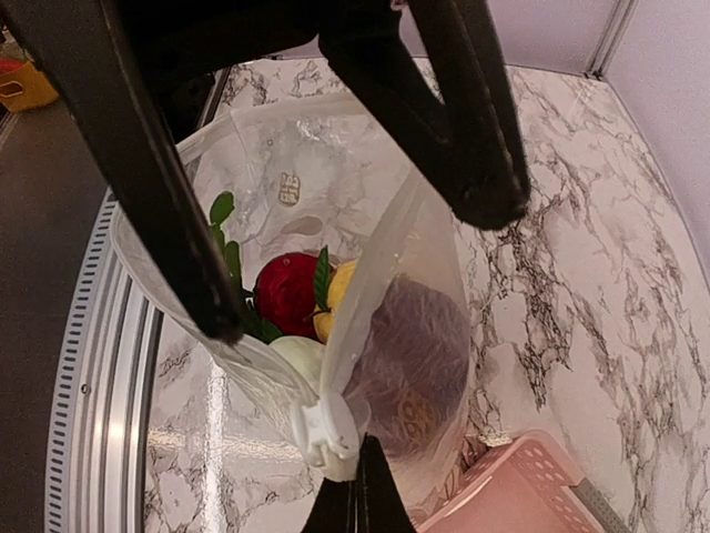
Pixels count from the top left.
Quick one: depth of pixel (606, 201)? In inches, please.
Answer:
Maybe 17.0 in.
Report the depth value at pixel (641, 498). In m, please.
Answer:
About 0.264 m from the camera.
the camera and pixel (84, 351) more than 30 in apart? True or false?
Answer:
false
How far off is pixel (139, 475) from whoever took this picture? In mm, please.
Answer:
Somewhere near 297 mm.
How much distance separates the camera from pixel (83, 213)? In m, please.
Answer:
Looks like 0.442 m.
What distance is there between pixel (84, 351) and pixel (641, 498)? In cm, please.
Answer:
I'd say 62.9 cm.
